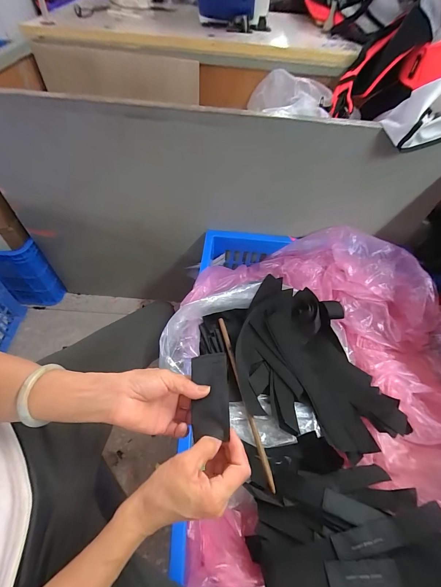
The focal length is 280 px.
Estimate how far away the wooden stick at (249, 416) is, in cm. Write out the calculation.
Edges: (219, 319), (275, 494)
True span ≈ 38.2 cm
Span in pixels = sqrt((275 - 219)^2 + (494 - 319)^2) = 184 px
Distance = focal length * true span / span in pixels = 280 * 38.2 / 184 = 58.1 cm
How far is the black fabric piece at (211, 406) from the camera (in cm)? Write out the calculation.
Edges: (208, 353), (210, 437)
True span ≈ 10.2 cm
Span in pixels = sqrt((210 - 208)^2 + (437 - 353)^2) = 84 px
Distance = focal length * true span / span in pixels = 280 * 10.2 / 84 = 34.0 cm
